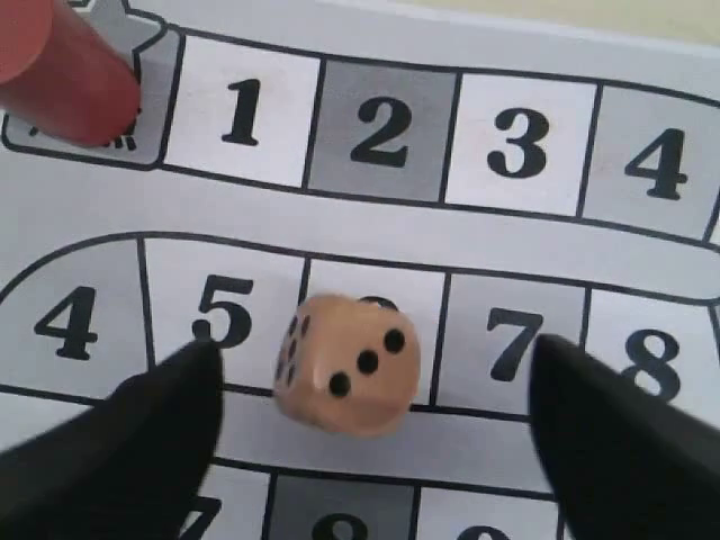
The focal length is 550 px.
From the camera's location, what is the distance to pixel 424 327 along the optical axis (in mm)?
180

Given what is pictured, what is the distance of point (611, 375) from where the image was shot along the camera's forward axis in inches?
3.89

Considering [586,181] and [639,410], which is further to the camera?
[586,181]

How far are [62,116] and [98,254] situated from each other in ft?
0.151

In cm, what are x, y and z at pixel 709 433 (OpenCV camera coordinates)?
(4.9, 2.6, 7.8)

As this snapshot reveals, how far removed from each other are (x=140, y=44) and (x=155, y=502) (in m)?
0.151

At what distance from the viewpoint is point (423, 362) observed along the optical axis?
0.179m

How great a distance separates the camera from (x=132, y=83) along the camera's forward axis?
0.581ft

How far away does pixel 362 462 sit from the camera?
0.579ft

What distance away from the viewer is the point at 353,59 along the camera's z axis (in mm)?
186

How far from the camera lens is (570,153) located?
185 mm

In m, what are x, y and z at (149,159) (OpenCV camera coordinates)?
(-0.069, -0.029, 0.183)

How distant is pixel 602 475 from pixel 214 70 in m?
0.161

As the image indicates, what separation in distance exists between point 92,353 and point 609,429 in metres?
0.153

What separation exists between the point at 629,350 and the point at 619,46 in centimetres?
10.1

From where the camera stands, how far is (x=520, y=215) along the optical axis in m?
0.183

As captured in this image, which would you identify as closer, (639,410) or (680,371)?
(639,410)

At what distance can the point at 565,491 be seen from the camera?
10.3cm

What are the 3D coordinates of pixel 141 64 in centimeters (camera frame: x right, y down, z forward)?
(-7.2, -6.1, 18.5)

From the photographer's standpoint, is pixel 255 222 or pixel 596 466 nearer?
pixel 596 466

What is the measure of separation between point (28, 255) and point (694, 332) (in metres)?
0.216
